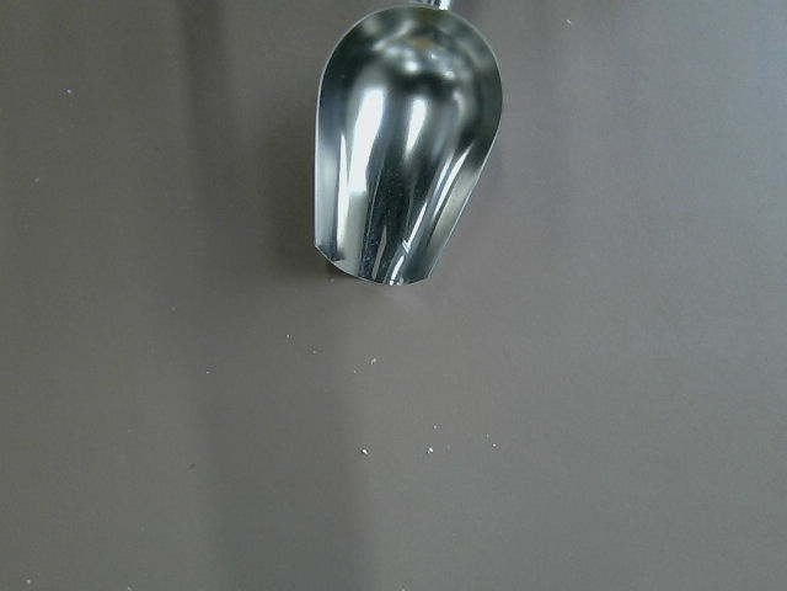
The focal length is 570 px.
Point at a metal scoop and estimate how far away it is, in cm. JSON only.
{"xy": [406, 148], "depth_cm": 31.4}
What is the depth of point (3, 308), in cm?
35.5
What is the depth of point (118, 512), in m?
0.354
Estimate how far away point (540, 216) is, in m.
0.335
